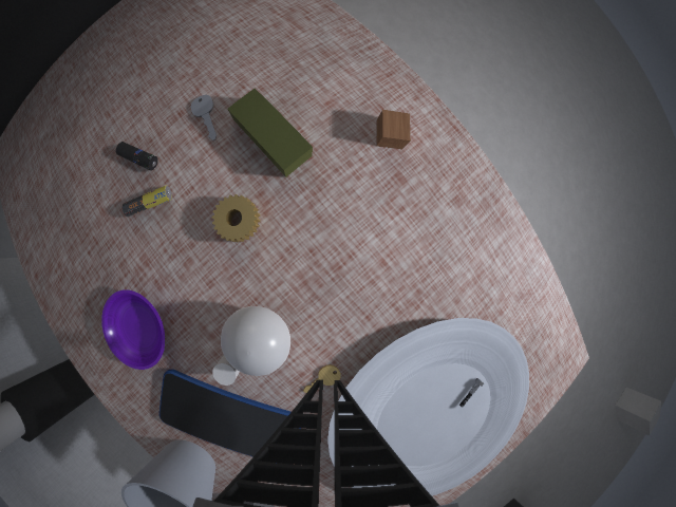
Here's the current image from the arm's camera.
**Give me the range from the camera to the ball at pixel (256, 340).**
18.2 cm from the camera.

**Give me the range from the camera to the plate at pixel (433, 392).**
24.9 cm from the camera.

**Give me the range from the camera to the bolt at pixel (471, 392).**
24.7 cm from the camera.

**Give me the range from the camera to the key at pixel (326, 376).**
23.8 cm from the camera.

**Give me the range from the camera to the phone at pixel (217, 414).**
22.2 cm from the camera.

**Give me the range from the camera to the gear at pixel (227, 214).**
21.6 cm from the camera.

